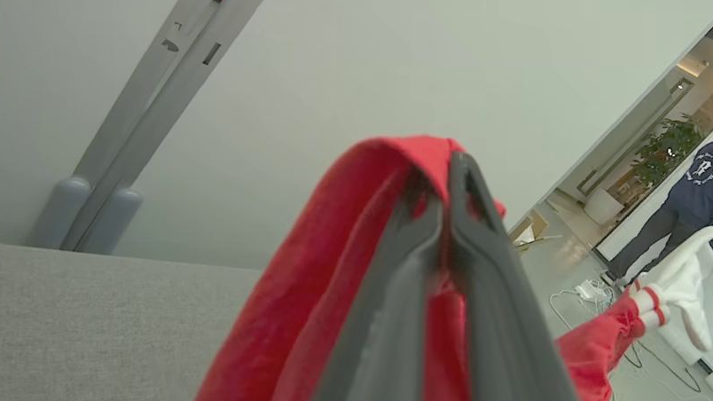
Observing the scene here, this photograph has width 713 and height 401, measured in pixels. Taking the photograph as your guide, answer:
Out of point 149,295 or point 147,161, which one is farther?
point 147,161

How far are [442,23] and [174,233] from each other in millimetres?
563

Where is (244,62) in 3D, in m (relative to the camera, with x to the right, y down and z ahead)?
(-0.154, -0.192, 0.614)

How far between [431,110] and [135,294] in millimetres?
562

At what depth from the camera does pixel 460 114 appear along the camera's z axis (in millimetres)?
841

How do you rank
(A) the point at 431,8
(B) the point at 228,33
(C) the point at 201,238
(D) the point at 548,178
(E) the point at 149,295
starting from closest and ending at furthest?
(E) the point at 149,295, (B) the point at 228,33, (A) the point at 431,8, (C) the point at 201,238, (D) the point at 548,178

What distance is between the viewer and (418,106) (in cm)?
78.6

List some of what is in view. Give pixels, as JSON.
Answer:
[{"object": "person", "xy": [705, 189]}]

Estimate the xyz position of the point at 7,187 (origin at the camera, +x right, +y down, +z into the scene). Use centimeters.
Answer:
(-44.3, -1.9, 62.0)

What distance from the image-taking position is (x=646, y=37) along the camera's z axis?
0.904 metres

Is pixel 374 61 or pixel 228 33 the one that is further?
pixel 374 61

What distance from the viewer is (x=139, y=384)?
0.362m

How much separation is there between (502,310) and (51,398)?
1.149ft

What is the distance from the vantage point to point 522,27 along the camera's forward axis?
750 mm

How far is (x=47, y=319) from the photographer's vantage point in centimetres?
36.2

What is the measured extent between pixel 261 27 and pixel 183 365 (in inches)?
16.31

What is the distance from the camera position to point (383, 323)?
0.066 meters

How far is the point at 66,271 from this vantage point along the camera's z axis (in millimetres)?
410
